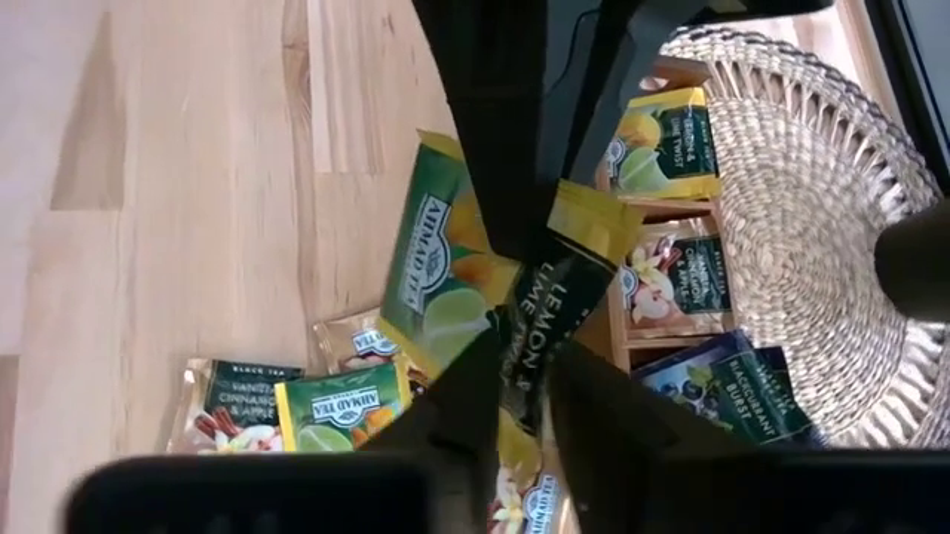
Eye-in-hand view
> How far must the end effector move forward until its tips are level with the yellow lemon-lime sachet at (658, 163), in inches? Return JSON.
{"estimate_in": 7.3}
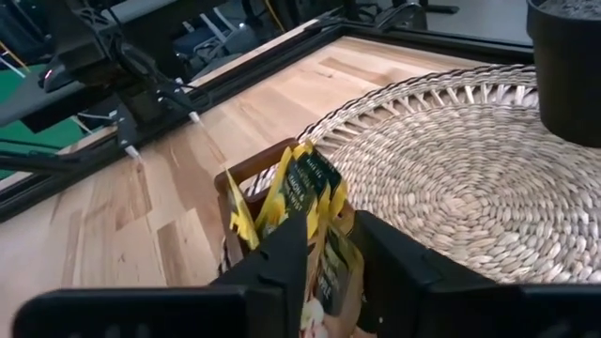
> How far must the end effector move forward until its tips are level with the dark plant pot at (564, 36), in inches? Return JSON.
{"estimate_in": 3.9}
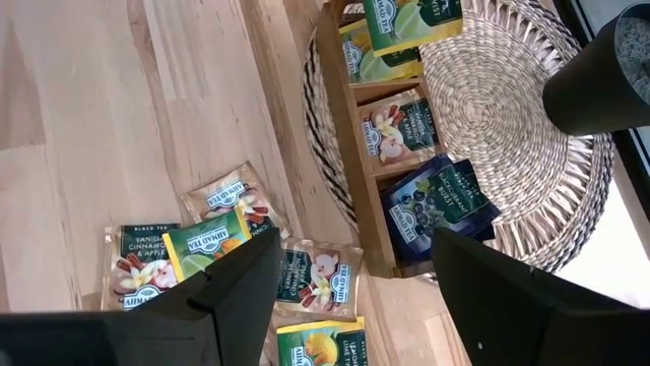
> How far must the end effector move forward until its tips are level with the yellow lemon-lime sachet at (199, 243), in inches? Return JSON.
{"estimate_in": 5.3}
